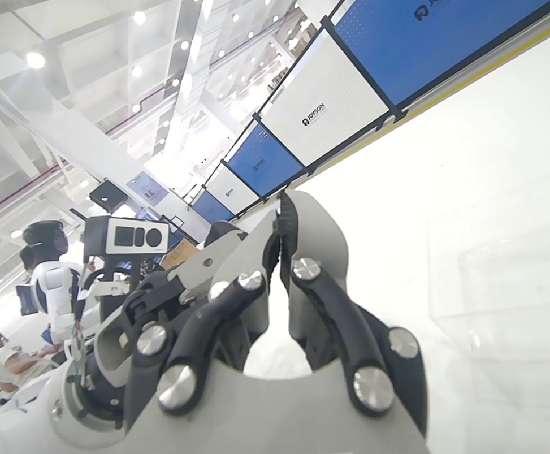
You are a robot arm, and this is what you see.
the point at [375, 98] depth from viewpoint: 220.4 cm
camera-to-point at [486, 116] distance: 31.2 cm
the point at [538, 340] distance to camera: 14.2 cm
